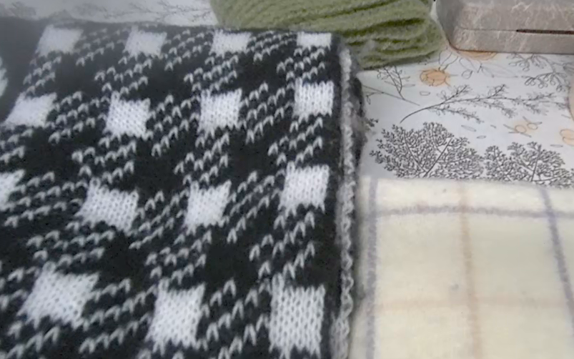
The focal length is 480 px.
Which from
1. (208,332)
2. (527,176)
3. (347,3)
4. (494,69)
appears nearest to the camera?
(208,332)

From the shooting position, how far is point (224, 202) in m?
0.176

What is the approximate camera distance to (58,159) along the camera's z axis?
7.78 inches

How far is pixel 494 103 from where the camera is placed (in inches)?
11.83

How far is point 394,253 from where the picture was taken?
0.510 feet

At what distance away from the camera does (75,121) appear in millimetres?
211

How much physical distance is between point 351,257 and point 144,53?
135mm

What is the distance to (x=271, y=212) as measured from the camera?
0.528 ft

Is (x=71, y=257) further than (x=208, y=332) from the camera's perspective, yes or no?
Yes

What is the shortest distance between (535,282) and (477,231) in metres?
0.024

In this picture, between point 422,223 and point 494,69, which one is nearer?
point 422,223

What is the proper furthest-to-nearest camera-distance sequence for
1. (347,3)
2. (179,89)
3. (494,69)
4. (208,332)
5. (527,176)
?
(494,69)
(347,3)
(527,176)
(179,89)
(208,332)

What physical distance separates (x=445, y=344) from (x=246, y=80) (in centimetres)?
12.9

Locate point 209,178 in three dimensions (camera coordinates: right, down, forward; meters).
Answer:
(-0.028, 0.001, 0.187)

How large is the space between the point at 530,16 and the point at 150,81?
255mm

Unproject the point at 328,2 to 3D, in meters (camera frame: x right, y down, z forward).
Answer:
(0.025, -0.090, 0.279)

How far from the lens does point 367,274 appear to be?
0.502 ft

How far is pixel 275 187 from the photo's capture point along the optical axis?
0.169 meters

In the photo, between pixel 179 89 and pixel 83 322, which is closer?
pixel 83 322

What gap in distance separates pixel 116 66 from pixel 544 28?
0.277m

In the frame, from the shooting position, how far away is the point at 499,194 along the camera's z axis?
0.545ft

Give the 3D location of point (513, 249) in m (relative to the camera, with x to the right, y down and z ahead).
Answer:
(0.077, 0.022, 0.152)

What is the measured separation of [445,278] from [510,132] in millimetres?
166
